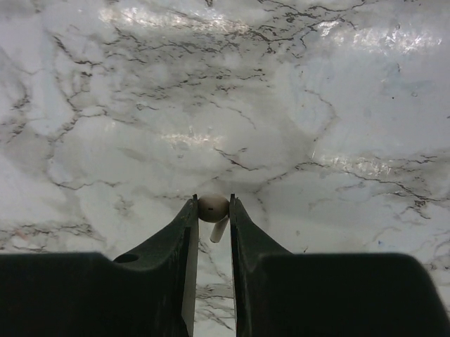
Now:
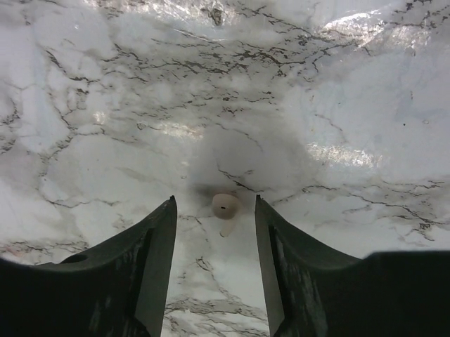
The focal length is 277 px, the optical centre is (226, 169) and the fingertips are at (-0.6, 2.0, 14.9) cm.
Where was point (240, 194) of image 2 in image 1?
[235, 172]
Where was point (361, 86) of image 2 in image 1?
[348, 60]
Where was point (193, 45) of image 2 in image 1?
[188, 26]
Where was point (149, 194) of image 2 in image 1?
[148, 174]
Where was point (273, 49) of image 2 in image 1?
[262, 27]
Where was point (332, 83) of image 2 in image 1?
[320, 58]
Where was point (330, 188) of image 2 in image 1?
[323, 165]
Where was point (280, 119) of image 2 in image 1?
[271, 95]
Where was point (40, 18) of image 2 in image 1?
[48, 6]
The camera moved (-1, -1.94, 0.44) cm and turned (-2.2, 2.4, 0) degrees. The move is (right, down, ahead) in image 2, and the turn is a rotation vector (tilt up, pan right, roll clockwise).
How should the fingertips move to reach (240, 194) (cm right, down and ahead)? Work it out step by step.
Match in image 1: (235, 172)
Lens distortion: small
Without the rotation = (235, 172) rotated by (2.2, -2.4, 0) degrees = (223, 161)
Parallax in y = 161 - 194 = -33 px
Pixels from centre = 161 - 169 = -8 px
Depth = (focal length × move down - pixels from centre × move ahead) / parallax = (277 × (-1.94) - (-8) × 0.44) / (-33) = (-537.38 - (-3.52)) / (-33) = -533.86 / (-33) = 16.2 cm
Right of the camera = (x - centre x) × depth / focal length = (240 - 226) × 16.2 / 277 = 0.8 cm
Down from the camera = (y - centre y) × depth / focal length = (194 - 169) × 16.2 / 277 = 1.5 cm
Offset = (right, down, depth) - fingertips = (0.8, 1.5, 16.2) - (-0.6, 2.0, 14.9) = (1.4, -0.5, 1.3) cm
Between the fingers? maybe
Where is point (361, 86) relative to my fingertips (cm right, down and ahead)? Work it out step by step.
Match in image 1: (348, 60)
Lens distortion: small
Without the rotation = (348, 60) rotated by (2.2, -2.4, 0) degrees = (336, 50)
Parallax in y = 50 - 86 = -36 px
Pixels from centre = 50 - 169 = -119 px
Depth = (focal length × move down - pixels from centre × move ahead) / parallax = (277 × (-1.94) - (-119) × 0.44) / (-36) = (-537.38 - (-52.36)) / (-36) = -485.02 / (-36) = 13.5 cm
Right of the camera = (x - centre x) × depth / focal length = (361 - 226) × 13.5 / 277 = 6.6 cm
Down from the camera = (y - centre y) × depth / focal length = (86 - 169) × 13.5 / 277 = -4.0 cm
Offset = (right, down, depth) - fingertips = (6.6, -4.0, 13.5) - (-0.6, 2.0, 14.9) = (7.2, -6.0, -1.4) cm
Between the fingers? no
